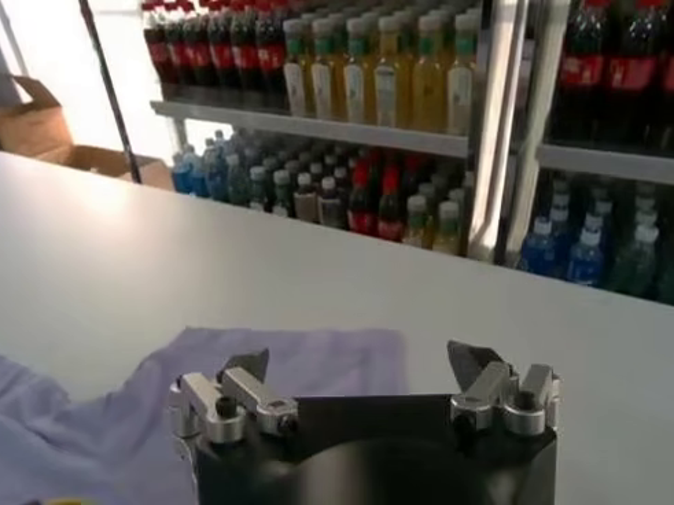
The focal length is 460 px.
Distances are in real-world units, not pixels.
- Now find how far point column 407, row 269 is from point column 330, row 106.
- ~676 millimetres
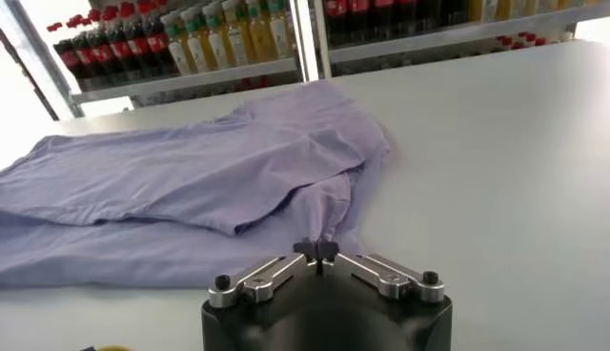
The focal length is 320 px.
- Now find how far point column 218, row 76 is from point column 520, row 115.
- ~955 millimetres
